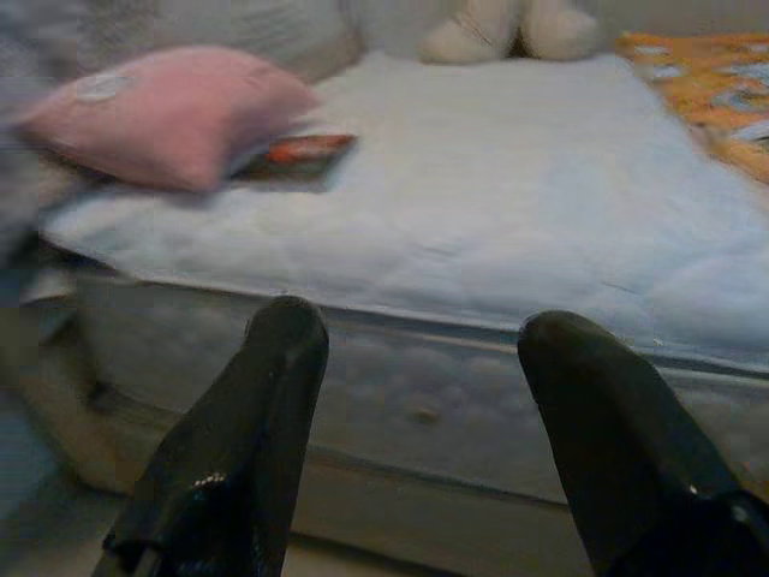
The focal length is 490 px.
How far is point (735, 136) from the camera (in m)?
0.653
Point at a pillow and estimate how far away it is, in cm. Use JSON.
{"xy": [162, 114], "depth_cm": 61.9}
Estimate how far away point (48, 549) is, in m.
0.856
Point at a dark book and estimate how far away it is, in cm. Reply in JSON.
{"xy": [302, 155], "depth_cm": 72.1}
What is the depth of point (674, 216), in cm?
50.8
